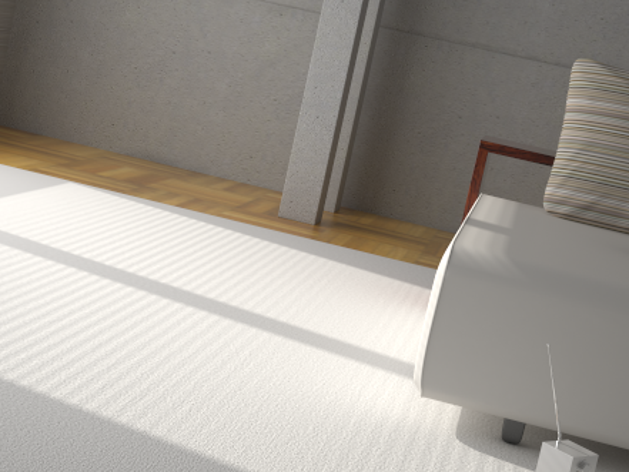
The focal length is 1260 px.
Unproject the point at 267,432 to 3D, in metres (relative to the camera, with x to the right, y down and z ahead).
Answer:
(-0.12, 0.49, 3.19)

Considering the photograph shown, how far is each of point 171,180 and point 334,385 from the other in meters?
3.54

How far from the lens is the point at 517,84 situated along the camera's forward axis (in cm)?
722

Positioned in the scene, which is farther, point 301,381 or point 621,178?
point 621,178

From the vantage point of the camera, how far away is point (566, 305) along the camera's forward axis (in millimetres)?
3358

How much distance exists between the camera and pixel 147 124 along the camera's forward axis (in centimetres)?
767

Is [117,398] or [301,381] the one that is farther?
[301,381]

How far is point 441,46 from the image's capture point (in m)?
7.28

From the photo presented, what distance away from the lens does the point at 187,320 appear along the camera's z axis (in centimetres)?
412

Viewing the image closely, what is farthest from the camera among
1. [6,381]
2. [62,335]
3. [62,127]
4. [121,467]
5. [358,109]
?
[62,127]

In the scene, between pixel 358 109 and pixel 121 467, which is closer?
pixel 121 467

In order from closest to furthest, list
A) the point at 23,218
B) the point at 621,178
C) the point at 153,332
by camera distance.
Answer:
the point at 153,332 → the point at 621,178 → the point at 23,218

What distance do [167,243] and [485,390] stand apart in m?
2.19

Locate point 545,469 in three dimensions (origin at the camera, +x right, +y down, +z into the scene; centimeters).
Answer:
(51, 52, 280)

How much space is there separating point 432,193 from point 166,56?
1.81 meters

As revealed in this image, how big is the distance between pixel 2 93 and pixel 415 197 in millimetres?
2634

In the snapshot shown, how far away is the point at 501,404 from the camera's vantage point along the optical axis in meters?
3.43

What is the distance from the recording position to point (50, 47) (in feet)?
25.3

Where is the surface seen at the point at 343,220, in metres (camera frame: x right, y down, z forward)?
(0.16, -0.09, 6.97)

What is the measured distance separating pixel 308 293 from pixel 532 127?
2786 millimetres

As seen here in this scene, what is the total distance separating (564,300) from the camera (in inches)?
132

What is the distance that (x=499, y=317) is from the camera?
11.1 ft

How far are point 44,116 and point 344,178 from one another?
195cm
